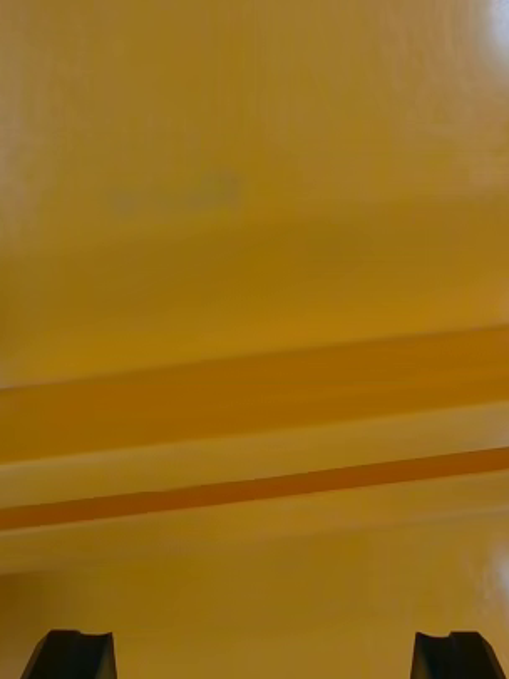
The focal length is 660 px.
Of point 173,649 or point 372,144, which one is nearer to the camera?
point 372,144

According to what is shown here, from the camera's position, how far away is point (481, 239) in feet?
0.799

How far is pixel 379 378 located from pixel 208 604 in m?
0.134

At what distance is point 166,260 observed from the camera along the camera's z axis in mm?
247

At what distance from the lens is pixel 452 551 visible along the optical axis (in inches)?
11.03

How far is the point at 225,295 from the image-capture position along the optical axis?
250mm

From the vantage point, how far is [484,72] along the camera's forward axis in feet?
0.749

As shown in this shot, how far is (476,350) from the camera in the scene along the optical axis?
23.8 cm

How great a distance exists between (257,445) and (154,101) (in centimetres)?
12.6

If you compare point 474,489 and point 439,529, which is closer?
point 474,489

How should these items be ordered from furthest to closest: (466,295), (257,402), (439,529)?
(439,529), (466,295), (257,402)

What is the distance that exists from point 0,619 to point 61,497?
12.5 cm

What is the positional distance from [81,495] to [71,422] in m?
0.033

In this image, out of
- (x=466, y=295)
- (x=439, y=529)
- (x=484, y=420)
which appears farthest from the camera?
(x=439, y=529)

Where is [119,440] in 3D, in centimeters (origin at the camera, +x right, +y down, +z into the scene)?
(-4.2, 3.2, 21.0)

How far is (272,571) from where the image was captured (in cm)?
28.3

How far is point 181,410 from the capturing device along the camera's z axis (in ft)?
0.738

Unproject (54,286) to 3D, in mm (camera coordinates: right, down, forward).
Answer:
(-76, -20, 251)

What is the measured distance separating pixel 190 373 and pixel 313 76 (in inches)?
4.66

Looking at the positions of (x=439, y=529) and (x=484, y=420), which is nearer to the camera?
(x=484, y=420)

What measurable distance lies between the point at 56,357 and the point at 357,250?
123 millimetres

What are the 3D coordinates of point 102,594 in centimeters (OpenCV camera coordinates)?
(-6.5, 11.0, 28.7)

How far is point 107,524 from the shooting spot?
207mm
